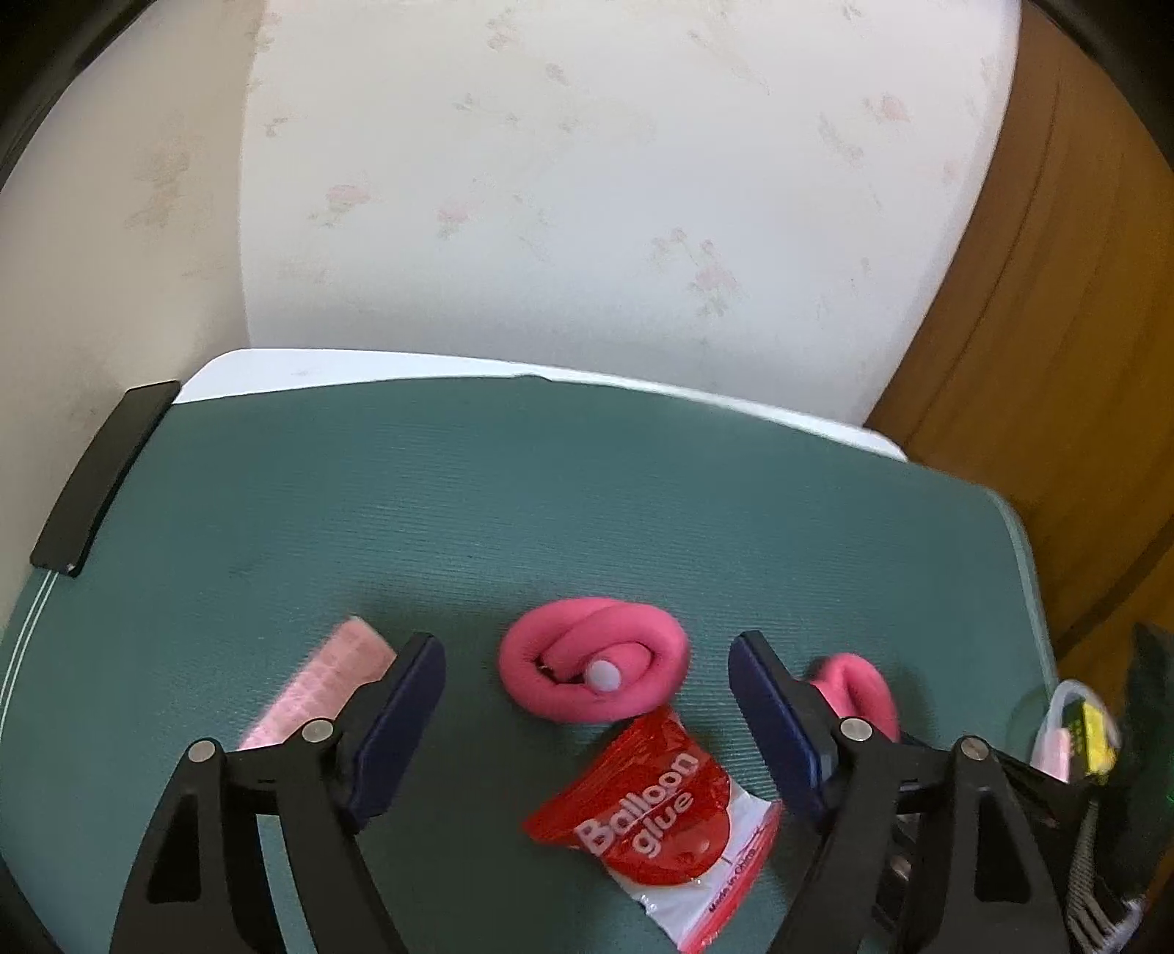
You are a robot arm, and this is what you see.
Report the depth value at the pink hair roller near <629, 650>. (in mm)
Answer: 144 mm
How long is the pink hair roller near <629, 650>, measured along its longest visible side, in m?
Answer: 0.066 m
